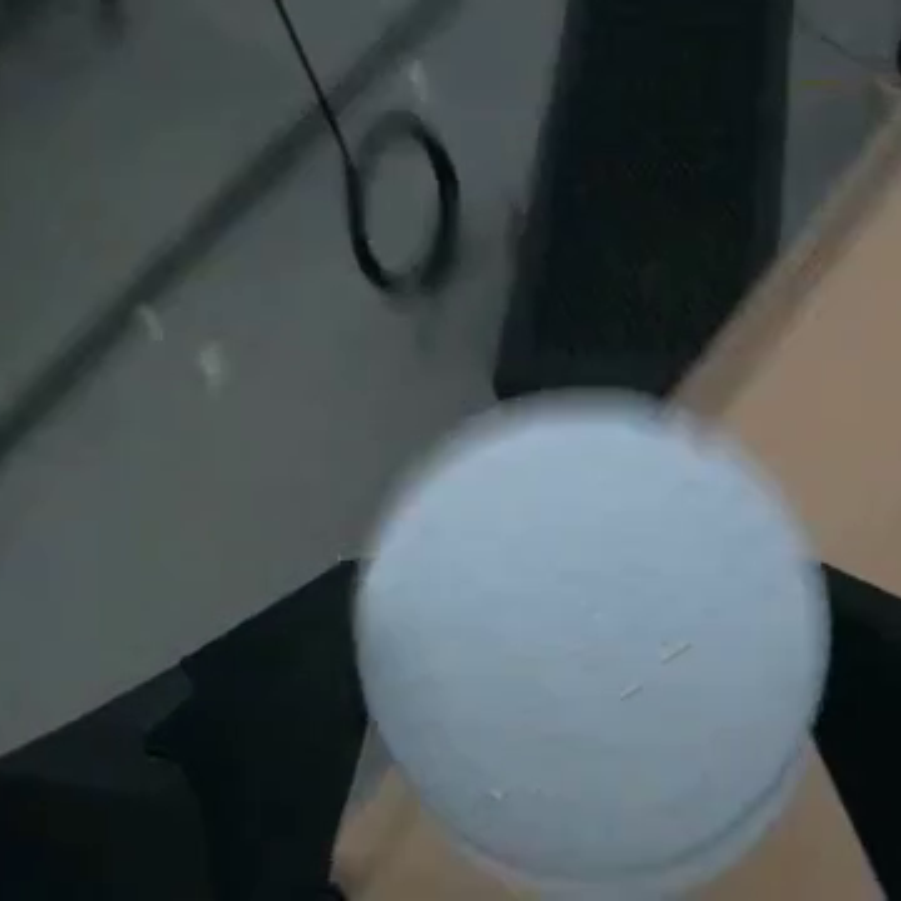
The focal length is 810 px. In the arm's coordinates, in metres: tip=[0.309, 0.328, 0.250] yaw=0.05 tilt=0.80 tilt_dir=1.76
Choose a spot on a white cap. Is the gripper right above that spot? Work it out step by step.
White cap: at (451, 777)
Where the gripper would land: (582, 600)
Error right in the image ≈ -0.014 m
Error up in the image ≈ -0.023 m
Image right, in the arm's axes = (cos(yaw), sin(yaw)) = (cos(0.05), sin(0.05)) = (0.999, 0.050)
Image up, in the arm's axes = (-sin(yaw), cos(yaw)) = (-0.050, 0.999)
Move = error right × image right + error up × image up = -0.014 × (0.999, 0.050) + (-0.023) × (-0.050, 0.999) = (-0.013, -0.024) m
Target = tip + move = (0.309, 0.328) + (-0.013, -0.024) = (0.296, 0.304) m
Length of the move = √((-0.013)² + (-0.024)²) = 0.027 m
Lined up (within 0.02 m)? 0.027 ≥ 0.02, so no
